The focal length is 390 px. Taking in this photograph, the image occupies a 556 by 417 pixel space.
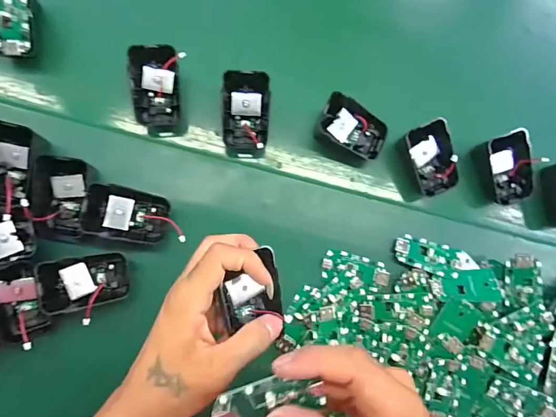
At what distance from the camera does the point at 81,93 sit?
74.4 centimetres

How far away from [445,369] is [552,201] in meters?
0.203

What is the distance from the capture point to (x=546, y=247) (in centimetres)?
39.8

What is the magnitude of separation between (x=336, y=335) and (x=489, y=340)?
138mm

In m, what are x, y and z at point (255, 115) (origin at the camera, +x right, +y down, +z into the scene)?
(-0.022, -0.088, 0.381)

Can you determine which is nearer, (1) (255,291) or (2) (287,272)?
(1) (255,291)

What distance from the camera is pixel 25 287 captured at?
1.101 feet

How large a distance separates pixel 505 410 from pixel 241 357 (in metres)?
0.285

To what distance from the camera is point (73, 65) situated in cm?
71.6

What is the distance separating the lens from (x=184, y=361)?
0.241 metres

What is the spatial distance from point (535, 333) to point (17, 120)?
1.619 feet

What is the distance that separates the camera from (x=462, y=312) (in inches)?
13.96

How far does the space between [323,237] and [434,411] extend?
0.619 feet

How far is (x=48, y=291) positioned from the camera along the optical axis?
1.056ft

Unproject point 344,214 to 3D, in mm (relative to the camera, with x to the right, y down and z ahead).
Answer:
(64, 7, 383)

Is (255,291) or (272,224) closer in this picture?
(255,291)

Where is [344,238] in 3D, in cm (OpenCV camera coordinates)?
(6.4, 3.0, 38.1)

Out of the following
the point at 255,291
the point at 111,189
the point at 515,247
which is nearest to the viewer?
the point at 255,291

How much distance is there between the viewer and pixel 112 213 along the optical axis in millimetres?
344

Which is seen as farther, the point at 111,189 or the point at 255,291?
the point at 111,189

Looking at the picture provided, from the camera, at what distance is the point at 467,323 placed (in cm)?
35.5

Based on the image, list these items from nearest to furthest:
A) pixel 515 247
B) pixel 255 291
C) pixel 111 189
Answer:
1. pixel 255 291
2. pixel 111 189
3. pixel 515 247

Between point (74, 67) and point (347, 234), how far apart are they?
24.31 inches
